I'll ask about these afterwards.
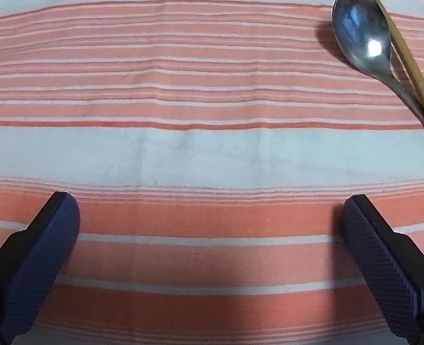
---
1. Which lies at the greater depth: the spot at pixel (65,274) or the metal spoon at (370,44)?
the metal spoon at (370,44)
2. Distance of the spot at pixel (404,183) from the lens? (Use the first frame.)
12.2 cm
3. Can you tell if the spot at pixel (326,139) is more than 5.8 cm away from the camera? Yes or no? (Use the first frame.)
yes
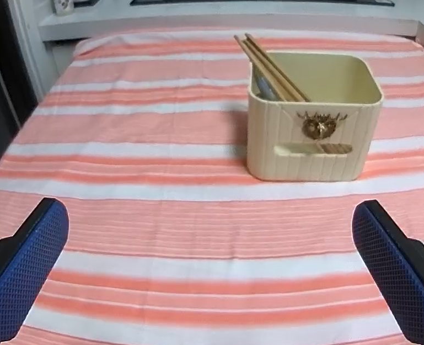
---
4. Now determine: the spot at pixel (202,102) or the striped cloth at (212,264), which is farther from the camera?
the spot at pixel (202,102)
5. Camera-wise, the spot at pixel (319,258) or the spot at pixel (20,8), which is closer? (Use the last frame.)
the spot at pixel (319,258)
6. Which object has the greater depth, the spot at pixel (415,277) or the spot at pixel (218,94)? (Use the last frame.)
the spot at pixel (218,94)
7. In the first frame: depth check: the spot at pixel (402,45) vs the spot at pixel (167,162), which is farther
the spot at pixel (402,45)
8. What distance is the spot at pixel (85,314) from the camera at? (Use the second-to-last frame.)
10.0 cm
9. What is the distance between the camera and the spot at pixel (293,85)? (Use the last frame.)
43.4 cm
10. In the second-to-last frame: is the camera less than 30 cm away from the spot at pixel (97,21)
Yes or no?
yes
